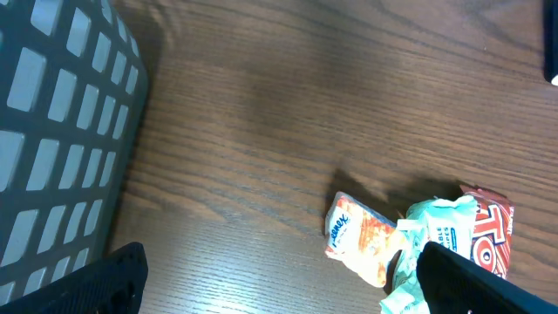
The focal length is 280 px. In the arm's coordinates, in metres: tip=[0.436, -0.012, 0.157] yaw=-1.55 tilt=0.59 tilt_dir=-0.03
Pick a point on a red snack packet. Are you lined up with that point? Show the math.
Red snack packet: at (491, 248)
Where the gripper would land: (273, 218)
Gap right in the image ≈ 0.186 m
Gap up in the image ≈ -0.021 m
Image right, in the arm's axes = (cos(yaw), sin(yaw)) = (cos(-1.55), sin(-1.55)) = (0.021, -1.000)
Image up, in the arm's axes = (-sin(yaw), cos(yaw)) = (1.000, 0.021)
Move = gap right × image right + gap up × image up = 0.186 × (0.021, -1.000) + (-0.021) × (1.000, 0.021) = (-0.017, -0.186) m
Target = tip + move = (0.436, -0.012) + (-0.017, -0.186) = (0.419, -0.198) m
Length of the move = √((-0.017)² + (-0.186)²) = 0.187 m
Lined up (within 0.02 m)? 0.187 ≥ 0.02, so no
